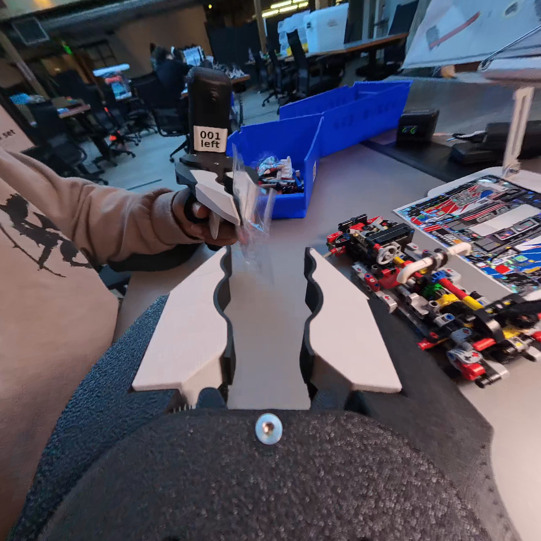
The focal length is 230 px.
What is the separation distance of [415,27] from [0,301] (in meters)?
6.430

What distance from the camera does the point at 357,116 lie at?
56.2 centimetres

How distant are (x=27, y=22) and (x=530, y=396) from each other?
8097 millimetres

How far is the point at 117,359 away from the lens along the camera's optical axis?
2.68 inches

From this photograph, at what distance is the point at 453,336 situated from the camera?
0.624ft

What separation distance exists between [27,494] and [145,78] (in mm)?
3532

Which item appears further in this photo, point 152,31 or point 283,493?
point 152,31

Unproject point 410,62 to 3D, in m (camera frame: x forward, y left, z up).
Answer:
(0.370, -0.228, 0.339)

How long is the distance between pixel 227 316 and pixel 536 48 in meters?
0.399

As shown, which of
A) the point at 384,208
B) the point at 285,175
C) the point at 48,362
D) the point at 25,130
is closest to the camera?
the point at 48,362

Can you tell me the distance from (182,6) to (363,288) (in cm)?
770.8

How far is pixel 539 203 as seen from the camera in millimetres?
300

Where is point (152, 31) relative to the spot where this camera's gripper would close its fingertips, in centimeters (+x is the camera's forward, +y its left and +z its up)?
(482.2, 257.8, 523.1)

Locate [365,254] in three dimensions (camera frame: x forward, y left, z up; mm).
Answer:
(287, -120, 21)

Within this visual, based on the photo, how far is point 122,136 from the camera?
448.6 centimetres

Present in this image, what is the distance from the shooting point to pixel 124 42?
495.5 cm

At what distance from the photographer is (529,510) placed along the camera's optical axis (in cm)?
13.6

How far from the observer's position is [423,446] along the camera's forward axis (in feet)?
0.165

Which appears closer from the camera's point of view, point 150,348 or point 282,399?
point 150,348

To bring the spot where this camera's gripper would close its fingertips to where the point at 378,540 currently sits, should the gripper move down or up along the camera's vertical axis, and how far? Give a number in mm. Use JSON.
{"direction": "down", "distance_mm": 58}

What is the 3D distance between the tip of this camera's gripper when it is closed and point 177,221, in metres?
0.216

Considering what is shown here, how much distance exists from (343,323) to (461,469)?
0.141 feet

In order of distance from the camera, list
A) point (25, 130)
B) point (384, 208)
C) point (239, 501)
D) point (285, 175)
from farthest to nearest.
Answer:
point (25, 130) > point (285, 175) > point (384, 208) > point (239, 501)

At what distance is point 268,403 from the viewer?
206 mm

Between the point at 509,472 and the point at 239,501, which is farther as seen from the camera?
the point at 509,472

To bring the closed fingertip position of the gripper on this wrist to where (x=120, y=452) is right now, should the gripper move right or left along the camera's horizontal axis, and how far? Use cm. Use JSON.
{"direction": "left", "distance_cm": 3.1}

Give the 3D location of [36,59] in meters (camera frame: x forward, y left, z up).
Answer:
(4.720, 4.861, 4.386)
